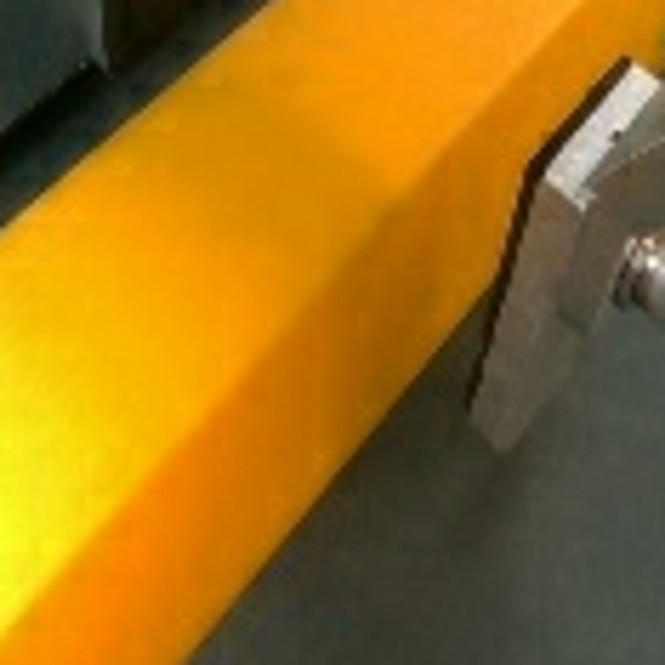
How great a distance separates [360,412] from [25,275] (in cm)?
5.4

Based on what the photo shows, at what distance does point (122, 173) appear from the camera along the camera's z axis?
0.122 meters

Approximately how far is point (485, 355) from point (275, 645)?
4.5cm

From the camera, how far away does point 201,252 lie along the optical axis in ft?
0.376

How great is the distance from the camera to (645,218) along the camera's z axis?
4.27 inches

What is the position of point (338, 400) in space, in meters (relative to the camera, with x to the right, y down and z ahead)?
(0.001, 0.007, 0.130)

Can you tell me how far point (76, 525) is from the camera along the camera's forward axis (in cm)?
9.4

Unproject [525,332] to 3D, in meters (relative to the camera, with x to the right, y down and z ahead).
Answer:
(0.027, 0.000, 0.127)

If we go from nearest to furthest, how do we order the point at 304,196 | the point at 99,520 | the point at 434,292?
the point at 99,520 → the point at 304,196 → the point at 434,292

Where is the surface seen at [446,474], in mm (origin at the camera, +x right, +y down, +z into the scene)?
(18, 17, 142)

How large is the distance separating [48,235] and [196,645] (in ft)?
0.156

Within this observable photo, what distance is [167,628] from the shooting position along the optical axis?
0.116m

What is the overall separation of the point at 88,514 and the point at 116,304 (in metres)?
0.023

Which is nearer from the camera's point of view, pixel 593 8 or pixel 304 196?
pixel 304 196

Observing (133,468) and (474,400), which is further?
(474,400)

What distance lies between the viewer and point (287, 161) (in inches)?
4.86

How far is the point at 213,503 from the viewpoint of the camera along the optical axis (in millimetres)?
112

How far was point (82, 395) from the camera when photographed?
103 millimetres

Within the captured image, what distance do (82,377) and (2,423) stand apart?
1.0 cm

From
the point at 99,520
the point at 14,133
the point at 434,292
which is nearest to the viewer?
the point at 99,520

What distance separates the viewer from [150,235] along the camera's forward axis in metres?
0.116
